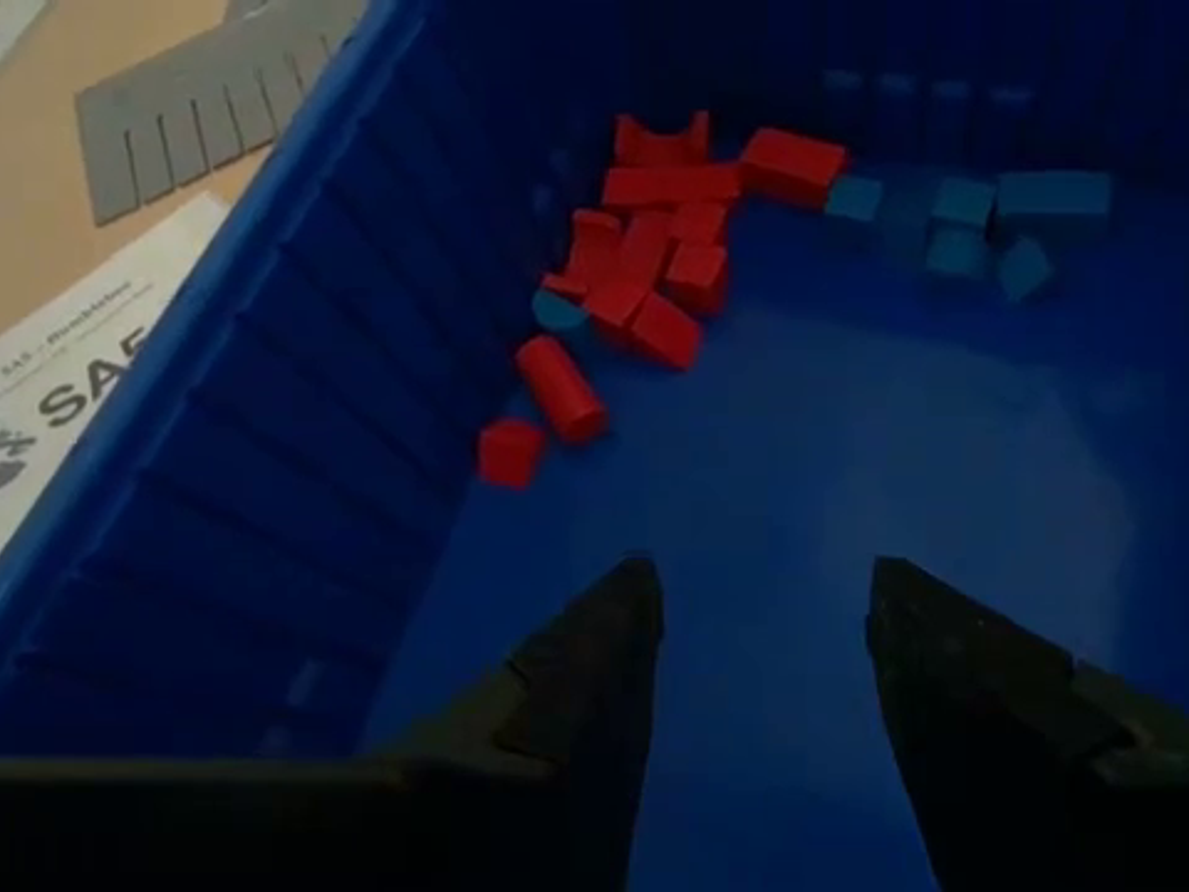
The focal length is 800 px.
If the blue block seen at (1026, 263) is handed over to where the red block seen at (791, 164) sits, which way does it travel in the image, left or right?
Left.
Would the blue block seen at (1026, 263) have to shift right in the image to move horizontally toward the red block seen at (791, 164)?
No.
